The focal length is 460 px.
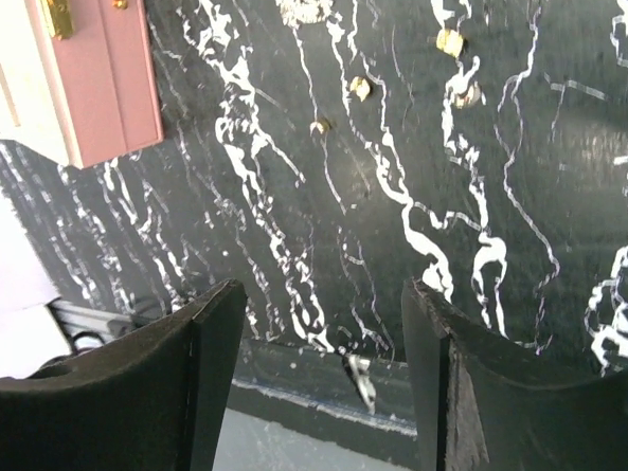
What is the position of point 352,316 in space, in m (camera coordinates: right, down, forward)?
(0.031, 0.066, 0.369)

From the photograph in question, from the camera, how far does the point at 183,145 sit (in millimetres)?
408

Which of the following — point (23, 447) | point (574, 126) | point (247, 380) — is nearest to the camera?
point (23, 447)

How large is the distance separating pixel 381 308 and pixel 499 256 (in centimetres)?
10.7

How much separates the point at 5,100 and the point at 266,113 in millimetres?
239

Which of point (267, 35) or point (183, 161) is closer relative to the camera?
point (267, 35)

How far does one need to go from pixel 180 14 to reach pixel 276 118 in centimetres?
10.7

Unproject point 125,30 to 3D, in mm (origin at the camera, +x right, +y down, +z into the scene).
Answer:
(-141, -155, 352)

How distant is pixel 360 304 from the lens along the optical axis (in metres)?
0.36

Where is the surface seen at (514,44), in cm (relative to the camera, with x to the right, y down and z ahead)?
(9.6, -9.1, 21.2)

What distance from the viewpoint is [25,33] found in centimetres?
32.8

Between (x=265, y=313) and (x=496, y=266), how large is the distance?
24.1cm

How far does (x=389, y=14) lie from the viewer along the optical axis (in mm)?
243

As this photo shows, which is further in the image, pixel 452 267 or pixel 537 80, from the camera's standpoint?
pixel 452 267

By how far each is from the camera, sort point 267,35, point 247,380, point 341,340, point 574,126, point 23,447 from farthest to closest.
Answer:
point 247,380 > point 341,340 > point 267,35 > point 574,126 > point 23,447

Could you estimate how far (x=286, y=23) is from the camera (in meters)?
0.29

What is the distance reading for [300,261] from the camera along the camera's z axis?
378 millimetres

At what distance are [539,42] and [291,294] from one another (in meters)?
0.28

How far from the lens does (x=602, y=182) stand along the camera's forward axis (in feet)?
0.70

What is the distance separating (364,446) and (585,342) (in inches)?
10.13

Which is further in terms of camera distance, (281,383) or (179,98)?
(281,383)

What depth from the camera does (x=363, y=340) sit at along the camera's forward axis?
37.3 centimetres

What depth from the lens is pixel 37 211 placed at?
693 mm
